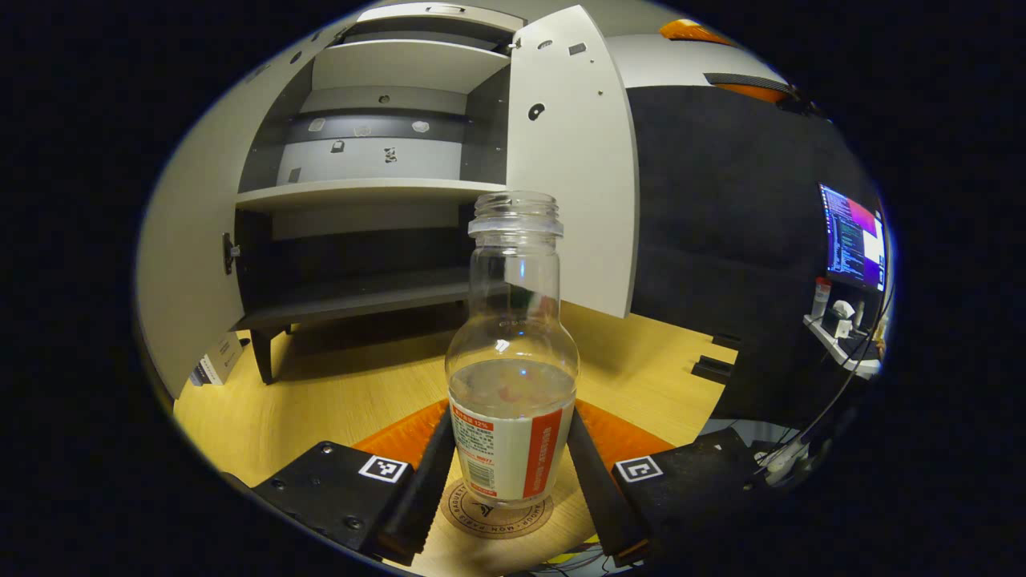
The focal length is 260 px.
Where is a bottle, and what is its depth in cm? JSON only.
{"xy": [510, 357], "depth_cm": 9.5}
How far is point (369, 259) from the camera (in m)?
0.521
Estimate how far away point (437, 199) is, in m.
0.491
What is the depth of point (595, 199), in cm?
27.8
